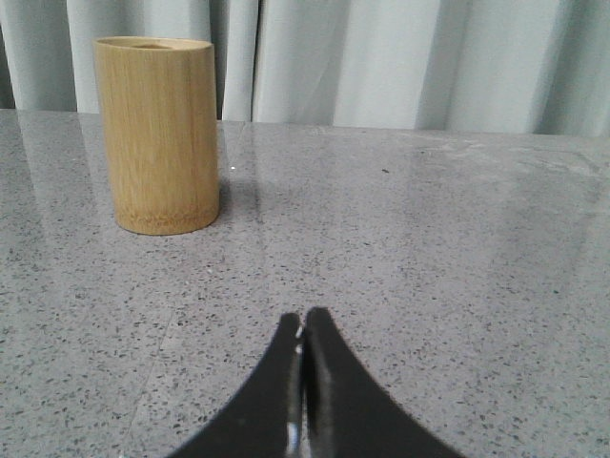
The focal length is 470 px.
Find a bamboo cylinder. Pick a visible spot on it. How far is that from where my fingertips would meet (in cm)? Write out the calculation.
Where the fingertips would meet: at (314, 346), depth ≈ 11.7 cm
Bamboo cylinder: at (155, 81), depth ≈ 29.3 cm
Ahead = object depth − fingertip depth = 29.3 − 11.7 = 17.6 cm
Right of the fingertips ≈ -9.4 cm
Down from the fingertips ≈ -11.6 cm
Distance = √(ahead² + right² + down²) = √(17.6² + (-9.4)² + (-11.6)²) = 23.1 cm
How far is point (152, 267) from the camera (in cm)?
30.1
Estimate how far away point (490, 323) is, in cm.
26.8
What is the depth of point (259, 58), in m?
0.639
